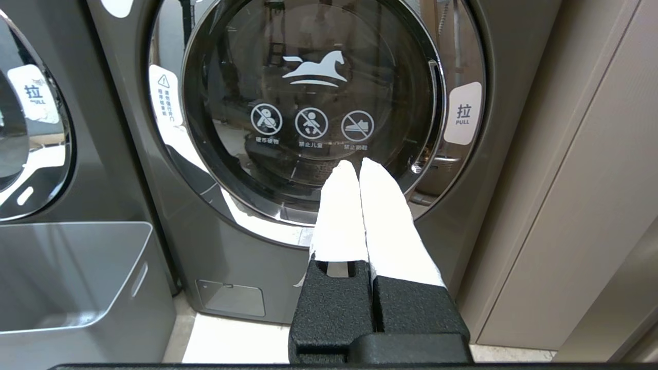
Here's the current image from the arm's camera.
Pushing the grey laundry basket at (x=88, y=312) to the white pull label moves it, in depth from the camera, closer
from the camera's view, the white pull label is, relative to the grey laundry basket at (x=88, y=312), on the right.
The vertical direction in the picture that takes the grey laundry basket at (x=88, y=312) to the white pull label is up.
